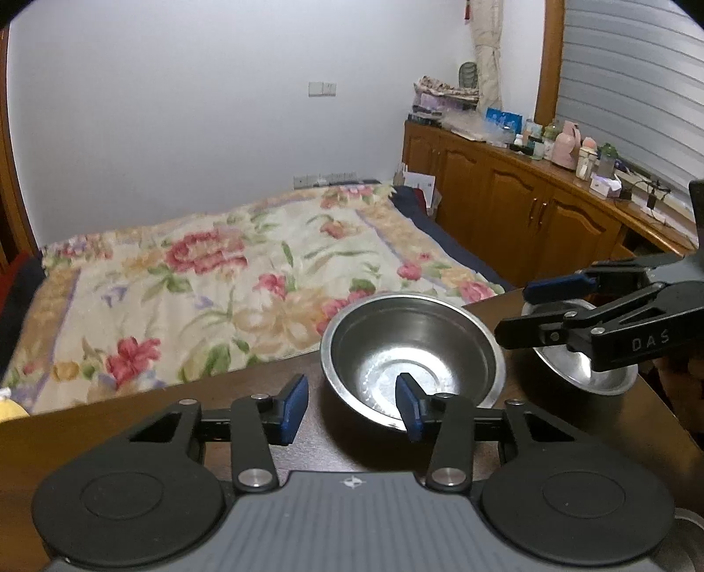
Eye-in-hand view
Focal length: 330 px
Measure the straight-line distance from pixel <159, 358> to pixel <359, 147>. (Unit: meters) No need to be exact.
1.80m
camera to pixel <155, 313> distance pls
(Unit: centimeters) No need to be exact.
68cm
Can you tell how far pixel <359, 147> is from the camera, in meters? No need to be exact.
1.93m
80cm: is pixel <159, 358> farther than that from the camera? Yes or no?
no
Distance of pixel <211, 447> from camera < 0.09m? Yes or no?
no
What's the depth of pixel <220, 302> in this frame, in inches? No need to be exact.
28in
